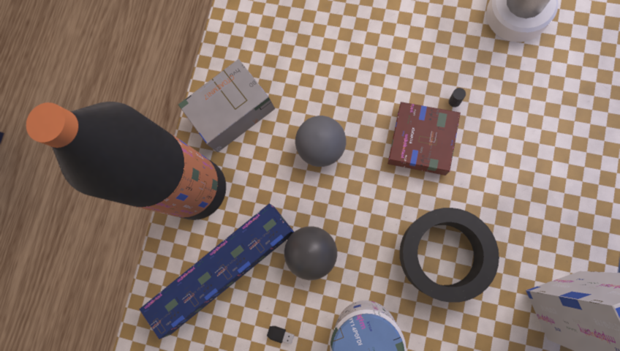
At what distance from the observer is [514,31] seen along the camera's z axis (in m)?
0.598

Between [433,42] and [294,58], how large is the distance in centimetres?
19.7

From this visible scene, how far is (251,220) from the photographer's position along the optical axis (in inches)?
22.78

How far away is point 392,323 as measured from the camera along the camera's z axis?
462 mm

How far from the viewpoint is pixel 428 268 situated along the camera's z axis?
0.582 metres

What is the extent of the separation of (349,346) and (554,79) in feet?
1.464

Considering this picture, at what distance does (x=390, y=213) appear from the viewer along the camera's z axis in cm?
59.9

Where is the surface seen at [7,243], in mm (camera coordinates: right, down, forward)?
(-1000, 226, 1503)

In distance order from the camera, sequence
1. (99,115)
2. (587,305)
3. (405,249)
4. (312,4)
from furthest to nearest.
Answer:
1. (312,4)
2. (405,249)
3. (587,305)
4. (99,115)

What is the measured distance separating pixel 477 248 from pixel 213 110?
1.243 feet

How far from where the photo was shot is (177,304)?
1.867 ft

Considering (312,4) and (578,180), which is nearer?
(578,180)

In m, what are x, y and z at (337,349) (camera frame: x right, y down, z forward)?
(0.027, 0.171, 0.446)

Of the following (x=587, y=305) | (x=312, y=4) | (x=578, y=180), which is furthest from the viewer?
(x=312, y=4)

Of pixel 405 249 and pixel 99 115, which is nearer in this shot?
pixel 99 115

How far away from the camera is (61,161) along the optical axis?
368 mm

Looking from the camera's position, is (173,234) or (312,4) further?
(312,4)

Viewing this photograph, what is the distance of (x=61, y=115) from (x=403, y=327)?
0.450 metres

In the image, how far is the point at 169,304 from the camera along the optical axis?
0.570 metres

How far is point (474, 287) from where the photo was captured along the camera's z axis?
1.726 feet

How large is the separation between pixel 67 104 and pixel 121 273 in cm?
62.3

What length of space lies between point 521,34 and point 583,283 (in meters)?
0.322

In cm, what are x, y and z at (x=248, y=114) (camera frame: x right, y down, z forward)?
(-8.1, -8.1, 59.9)
